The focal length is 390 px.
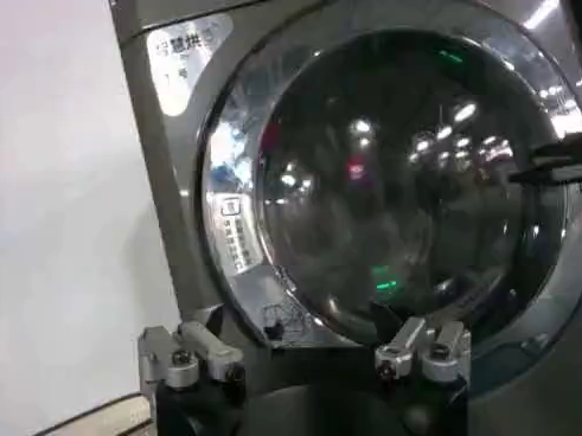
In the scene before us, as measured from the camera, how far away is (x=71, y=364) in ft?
4.256

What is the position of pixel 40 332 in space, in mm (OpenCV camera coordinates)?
(-853, 390, 1299)

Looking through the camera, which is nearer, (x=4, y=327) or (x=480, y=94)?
(x=480, y=94)

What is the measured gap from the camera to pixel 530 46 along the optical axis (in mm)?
512

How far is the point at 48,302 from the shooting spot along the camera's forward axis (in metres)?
1.304

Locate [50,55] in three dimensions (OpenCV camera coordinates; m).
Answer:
(-0.846, -0.573, 1.341)

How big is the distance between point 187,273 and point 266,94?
10.12 inches

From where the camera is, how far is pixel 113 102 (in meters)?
1.339

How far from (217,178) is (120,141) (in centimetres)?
100.8

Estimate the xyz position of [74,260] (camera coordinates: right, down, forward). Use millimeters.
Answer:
(-743, 144, 1312)

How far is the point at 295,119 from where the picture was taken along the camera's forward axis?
506 mm

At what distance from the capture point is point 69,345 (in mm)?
1300

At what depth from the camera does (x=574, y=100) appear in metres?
0.512

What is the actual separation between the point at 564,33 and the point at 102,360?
4.836 ft

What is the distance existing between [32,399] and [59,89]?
3.511 ft

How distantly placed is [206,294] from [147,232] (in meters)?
0.895

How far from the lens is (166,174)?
53.2cm

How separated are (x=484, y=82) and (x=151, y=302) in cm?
117.8

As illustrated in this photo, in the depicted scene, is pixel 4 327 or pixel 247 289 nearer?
pixel 247 289

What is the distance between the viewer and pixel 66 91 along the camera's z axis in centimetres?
133.7
